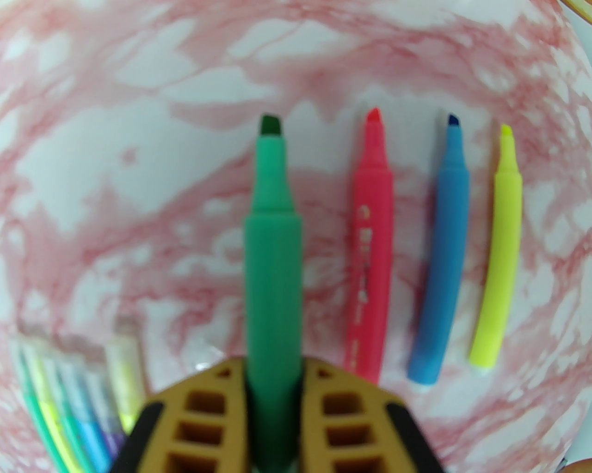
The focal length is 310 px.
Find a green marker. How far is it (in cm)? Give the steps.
Location: (273, 255)
Edge pixels: (245, 293), (302, 293)
Size in pixels = 302 − 245 = 57 px
Actual size ≈ 1.4 cm
Distance = focal length × actual size ÷ size in pixels = 310 × 1.4 ÷ 57 = 7.6 cm
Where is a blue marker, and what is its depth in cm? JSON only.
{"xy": [440, 276], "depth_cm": 10.7}
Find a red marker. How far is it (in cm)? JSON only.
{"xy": [370, 259], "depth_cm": 10.6}
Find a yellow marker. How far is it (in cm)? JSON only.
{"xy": [502, 259], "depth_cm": 10.8}
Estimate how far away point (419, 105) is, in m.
0.12
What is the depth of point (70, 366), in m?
0.11
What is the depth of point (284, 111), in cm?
11.9
